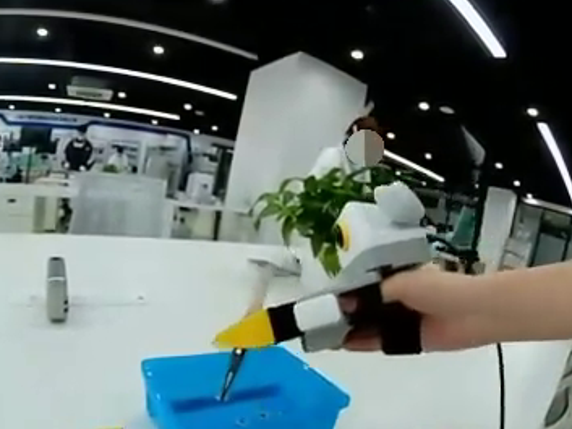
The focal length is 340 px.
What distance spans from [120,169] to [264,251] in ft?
14.390

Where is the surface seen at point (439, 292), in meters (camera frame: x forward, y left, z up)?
(0.231, -0.115, -0.054)

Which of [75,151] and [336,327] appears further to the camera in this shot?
[75,151]

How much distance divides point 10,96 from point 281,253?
17.876 feet

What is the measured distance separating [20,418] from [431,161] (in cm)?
520.6

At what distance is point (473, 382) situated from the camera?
0.447 meters

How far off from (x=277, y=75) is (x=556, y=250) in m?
4.828

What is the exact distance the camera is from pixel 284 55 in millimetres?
3607

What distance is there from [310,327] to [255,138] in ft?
11.311

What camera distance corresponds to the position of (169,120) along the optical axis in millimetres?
4998

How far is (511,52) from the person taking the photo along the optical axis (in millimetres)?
2217

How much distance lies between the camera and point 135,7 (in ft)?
9.106

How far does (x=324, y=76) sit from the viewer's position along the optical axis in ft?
10.859

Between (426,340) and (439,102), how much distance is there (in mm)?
4092

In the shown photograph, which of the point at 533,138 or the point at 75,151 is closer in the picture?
the point at 533,138

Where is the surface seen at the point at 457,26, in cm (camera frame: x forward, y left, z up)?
(225.1, -138.7, 160.0)

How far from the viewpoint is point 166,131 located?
4.986m

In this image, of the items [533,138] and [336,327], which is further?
[533,138]

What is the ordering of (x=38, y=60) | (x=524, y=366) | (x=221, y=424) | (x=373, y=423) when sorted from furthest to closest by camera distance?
(x=38, y=60)
(x=524, y=366)
(x=373, y=423)
(x=221, y=424)

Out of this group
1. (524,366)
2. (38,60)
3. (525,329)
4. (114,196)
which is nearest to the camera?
(525,329)

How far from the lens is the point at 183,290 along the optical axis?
0.656 m

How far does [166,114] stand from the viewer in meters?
4.958

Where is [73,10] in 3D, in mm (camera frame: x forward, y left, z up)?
(2636, 2166, 2285)
